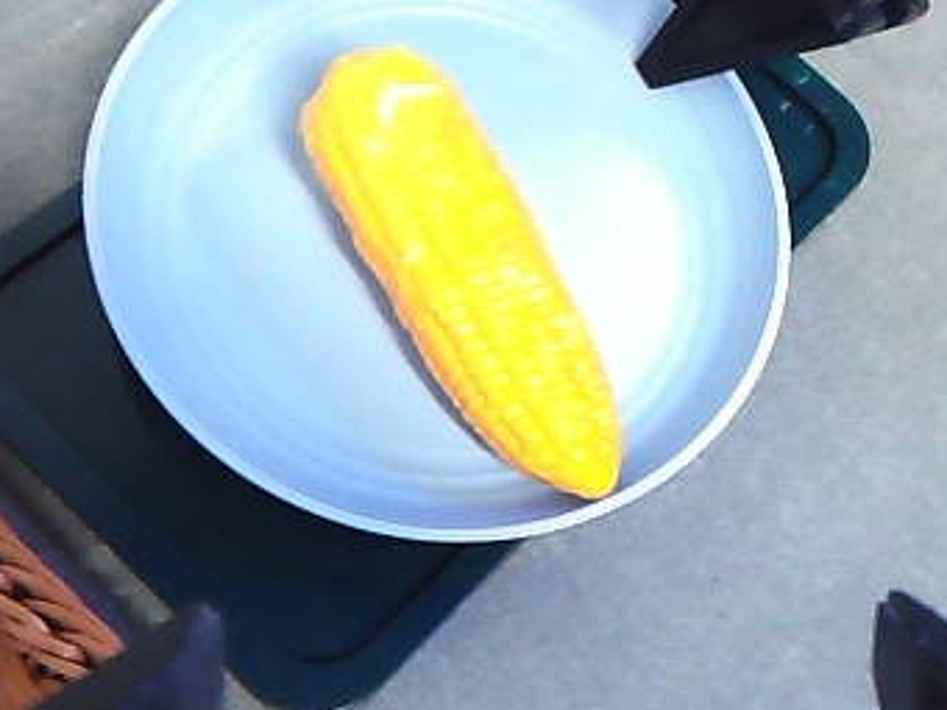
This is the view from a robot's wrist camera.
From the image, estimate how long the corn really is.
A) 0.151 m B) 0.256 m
A)
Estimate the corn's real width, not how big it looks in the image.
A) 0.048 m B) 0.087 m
A)
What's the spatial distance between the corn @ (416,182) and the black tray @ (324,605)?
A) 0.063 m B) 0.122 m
B)
